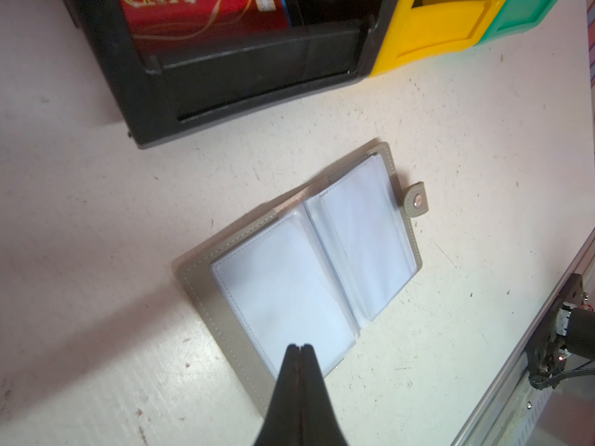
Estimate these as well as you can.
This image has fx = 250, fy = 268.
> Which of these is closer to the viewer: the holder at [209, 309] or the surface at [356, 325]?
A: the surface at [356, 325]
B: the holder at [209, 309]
B
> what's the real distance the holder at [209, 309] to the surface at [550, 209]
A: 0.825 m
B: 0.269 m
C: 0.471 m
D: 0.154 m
C
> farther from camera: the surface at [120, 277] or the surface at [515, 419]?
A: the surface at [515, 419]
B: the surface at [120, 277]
A
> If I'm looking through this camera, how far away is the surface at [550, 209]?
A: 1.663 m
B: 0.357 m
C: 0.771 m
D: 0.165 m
B
